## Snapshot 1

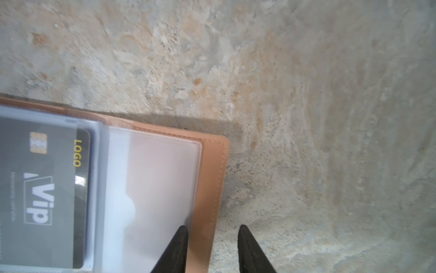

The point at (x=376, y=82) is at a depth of 112 millimeters.
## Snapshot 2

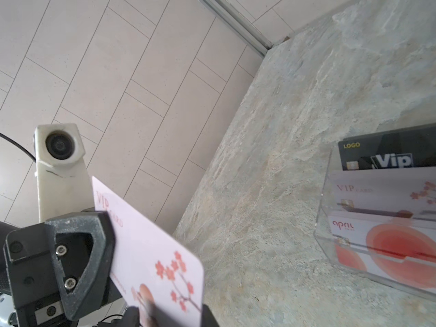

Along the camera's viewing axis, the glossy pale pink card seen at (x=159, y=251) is 79 millimeters out.
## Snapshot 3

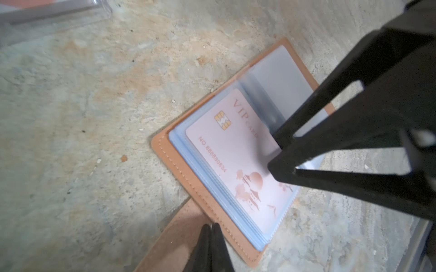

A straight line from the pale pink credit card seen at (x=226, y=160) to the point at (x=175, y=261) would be 61 millimeters long.
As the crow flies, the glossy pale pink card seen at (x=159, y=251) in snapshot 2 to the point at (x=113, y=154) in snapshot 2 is 629 millimeters.
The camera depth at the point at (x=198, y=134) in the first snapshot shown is 103 millimeters.
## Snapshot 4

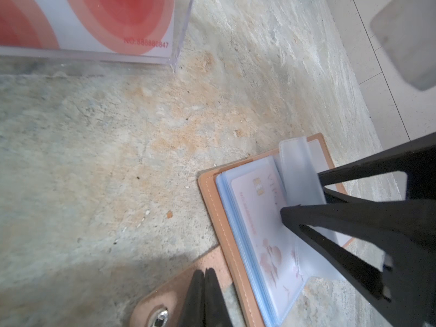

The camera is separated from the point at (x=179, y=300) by 83 millimeters.
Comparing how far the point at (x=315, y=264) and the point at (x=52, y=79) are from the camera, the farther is the point at (x=315, y=264).
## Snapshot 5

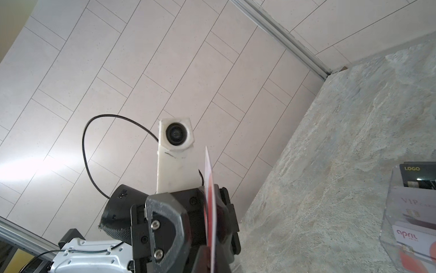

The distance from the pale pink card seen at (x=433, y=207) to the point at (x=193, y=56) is 675 millimeters.
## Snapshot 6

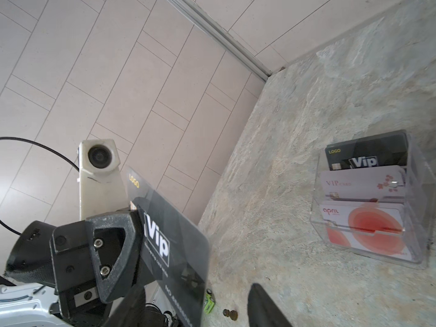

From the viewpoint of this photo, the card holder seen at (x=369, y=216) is 254 millimeters away.
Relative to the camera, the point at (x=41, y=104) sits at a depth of 578 millimeters.
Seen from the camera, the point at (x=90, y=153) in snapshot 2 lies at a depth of 605 millimeters.
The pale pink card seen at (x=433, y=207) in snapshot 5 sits 231 millimeters from the camera.
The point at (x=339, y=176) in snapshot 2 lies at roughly 279 millimeters from the camera.
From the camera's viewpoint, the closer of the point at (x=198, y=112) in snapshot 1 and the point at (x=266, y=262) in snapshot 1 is the point at (x=266, y=262) in snapshot 1.
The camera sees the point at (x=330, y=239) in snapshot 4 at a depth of 142 millimeters.
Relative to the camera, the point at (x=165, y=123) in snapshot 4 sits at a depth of 108 millimeters.
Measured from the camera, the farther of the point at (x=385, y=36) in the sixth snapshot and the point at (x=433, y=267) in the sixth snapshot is the point at (x=385, y=36) in the sixth snapshot.
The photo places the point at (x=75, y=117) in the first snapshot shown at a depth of 94 millimeters.
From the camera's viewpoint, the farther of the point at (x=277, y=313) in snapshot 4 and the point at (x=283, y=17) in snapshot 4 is the point at (x=283, y=17) in snapshot 4.
